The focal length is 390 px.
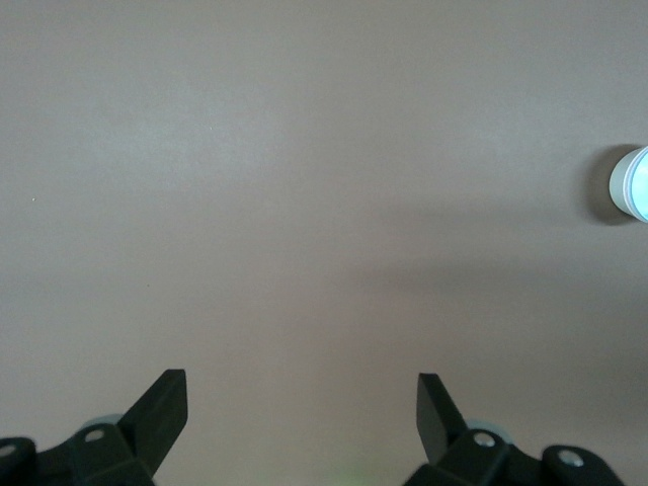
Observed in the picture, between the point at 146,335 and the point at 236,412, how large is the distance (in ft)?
0.63

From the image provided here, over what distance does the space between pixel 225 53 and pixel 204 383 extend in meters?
0.50

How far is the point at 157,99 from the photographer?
55.5 centimetres

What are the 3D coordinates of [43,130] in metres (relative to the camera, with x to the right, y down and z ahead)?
(-0.411, -0.169, 0.562)

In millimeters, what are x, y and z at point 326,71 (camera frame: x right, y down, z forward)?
(-1, -248, 550)

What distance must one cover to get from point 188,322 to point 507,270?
1.653 feet

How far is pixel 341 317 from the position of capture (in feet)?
2.02

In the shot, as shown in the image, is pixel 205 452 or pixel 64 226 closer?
pixel 64 226

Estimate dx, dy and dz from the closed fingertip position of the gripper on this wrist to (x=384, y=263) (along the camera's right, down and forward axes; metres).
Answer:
(0.098, -0.037, 0.437)

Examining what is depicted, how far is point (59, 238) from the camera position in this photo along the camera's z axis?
59.1 cm

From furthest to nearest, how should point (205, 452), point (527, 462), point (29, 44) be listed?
point (205, 452)
point (29, 44)
point (527, 462)

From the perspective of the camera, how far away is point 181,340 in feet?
2.04

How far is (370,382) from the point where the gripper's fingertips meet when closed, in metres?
0.50

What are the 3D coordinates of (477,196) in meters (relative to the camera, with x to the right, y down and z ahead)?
(0.224, -0.075, 0.584)

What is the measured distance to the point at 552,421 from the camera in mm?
645

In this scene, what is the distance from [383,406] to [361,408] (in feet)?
0.12

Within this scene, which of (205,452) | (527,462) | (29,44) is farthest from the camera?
(205,452)

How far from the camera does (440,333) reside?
0.62 meters

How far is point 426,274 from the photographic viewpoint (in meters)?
0.60

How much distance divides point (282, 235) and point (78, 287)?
330mm

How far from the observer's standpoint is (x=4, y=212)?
22.94 inches

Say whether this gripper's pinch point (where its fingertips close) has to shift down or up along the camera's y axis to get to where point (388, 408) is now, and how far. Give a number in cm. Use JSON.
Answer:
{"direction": "down", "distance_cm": 20.3}

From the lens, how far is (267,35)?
541 mm

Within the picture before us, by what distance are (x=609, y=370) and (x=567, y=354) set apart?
0.07 metres

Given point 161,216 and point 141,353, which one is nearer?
point 161,216

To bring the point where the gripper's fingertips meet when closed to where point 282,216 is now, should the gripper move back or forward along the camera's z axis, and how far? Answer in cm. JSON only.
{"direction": "forward", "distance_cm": 42.3}

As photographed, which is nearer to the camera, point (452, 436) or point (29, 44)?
point (452, 436)
